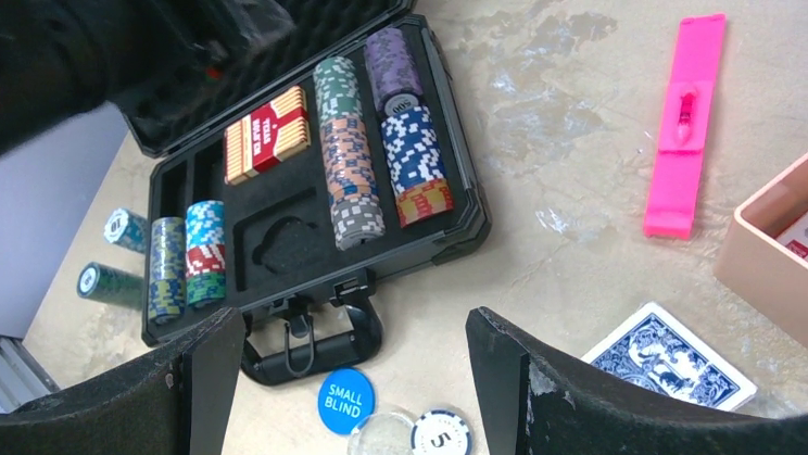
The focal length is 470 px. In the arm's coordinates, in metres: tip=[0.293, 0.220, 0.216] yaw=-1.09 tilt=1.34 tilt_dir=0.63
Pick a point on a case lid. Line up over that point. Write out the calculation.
Case lid: at (336, 22)
Spot straight below the gripper: (514, 394)
Offset right in the image ≈ -0.103 m
Offset up in the image ≈ 0.333 m
Image right, in the arm's axes = (cos(yaw), sin(yaw)) = (cos(-1.09), sin(-1.09)) = (0.462, -0.887)
Image up, in the arm's axes = (-sin(yaw), cos(yaw)) = (0.887, 0.462)
Move = offset right × image right + offset up × image up = -0.103 × (0.462, -0.887) + 0.333 × (0.887, 0.462) = (0.248, 0.245) m
New position = tip + move = (0.293, 0.220) + (0.248, 0.245) = (0.541, 0.465) m
Length of the move = √(0.248² + 0.245²) = 0.349 m
Already lined up (within 0.02 m)? 0.349 ≥ 0.02, so no
